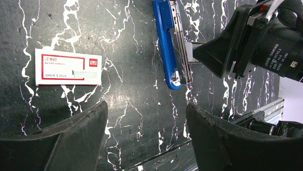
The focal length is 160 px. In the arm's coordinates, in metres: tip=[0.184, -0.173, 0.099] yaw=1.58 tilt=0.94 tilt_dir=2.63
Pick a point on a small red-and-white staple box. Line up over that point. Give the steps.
Small red-and-white staple box: pixel (68, 67)
Where the gripper would land: (112, 94)
Gap right in the picture ≈ -0.058 m
Gap up in the picture ≈ 0.038 m
Picture right, in the arm's axes = (cos(yaw), sin(yaw)) = (cos(1.58), sin(1.58)) = (-0.009, 1.000)
Picture up, in the arm's axes = (-sin(yaw), cos(yaw)) = (-1.000, -0.009)
Move = gap right × picture right + gap up × picture up = -0.058 × (-0.009, 1.000) + 0.038 × (-1.000, -0.009) = (-0.037, -0.058) m
New position = tip + move = (0.184, -0.173) + (-0.037, -0.058) = (0.147, -0.231) m
Distance to move = √((-0.037)² + (-0.058)²) = 0.069 m
Lined up before moving (within 0.02 m)? 0.069 ≥ 0.02, so no
